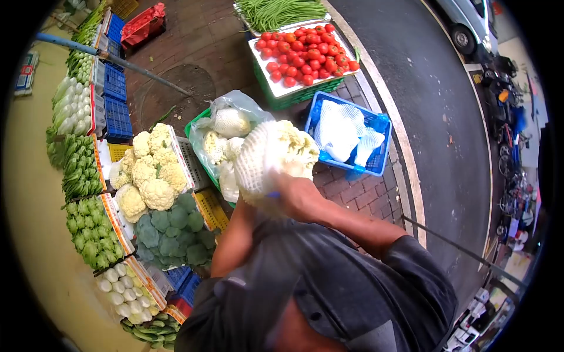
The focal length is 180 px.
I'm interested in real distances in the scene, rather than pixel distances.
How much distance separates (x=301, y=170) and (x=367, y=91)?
1395 mm

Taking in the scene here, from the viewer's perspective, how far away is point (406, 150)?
1532 millimetres

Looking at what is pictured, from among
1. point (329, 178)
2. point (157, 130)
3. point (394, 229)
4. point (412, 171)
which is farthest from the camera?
point (412, 171)

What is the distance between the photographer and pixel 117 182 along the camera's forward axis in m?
0.82

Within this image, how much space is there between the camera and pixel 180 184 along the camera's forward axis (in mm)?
947

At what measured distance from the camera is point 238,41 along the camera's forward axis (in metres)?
1.26

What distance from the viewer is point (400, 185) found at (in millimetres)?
1429

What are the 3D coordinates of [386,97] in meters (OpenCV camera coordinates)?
(1.110, -0.742, 1.500)

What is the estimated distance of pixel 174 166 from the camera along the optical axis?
93.5 centimetres

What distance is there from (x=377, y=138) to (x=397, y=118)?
0.82 m

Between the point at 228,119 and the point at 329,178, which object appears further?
the point at 329,178

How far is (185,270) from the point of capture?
4.229 feet

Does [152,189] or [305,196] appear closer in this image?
[305,196]

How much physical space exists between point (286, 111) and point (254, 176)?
1.04 metres

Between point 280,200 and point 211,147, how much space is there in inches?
31.68

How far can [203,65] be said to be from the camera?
128.0 cm

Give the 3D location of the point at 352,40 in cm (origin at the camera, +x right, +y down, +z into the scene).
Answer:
(79.8, -139.2, 144.1)

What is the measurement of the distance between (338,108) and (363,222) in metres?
0.85

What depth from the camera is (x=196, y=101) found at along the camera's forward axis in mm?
1314

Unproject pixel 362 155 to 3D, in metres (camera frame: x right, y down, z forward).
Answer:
(0.548, -0.089, 1.081)

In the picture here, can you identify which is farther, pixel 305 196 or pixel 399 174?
pixel 399 174

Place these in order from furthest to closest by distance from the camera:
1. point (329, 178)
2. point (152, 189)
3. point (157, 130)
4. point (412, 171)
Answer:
point (412, 171)
point (329, 178)
point (157, 130)
point (152, 189)

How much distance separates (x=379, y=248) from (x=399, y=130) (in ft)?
5.56
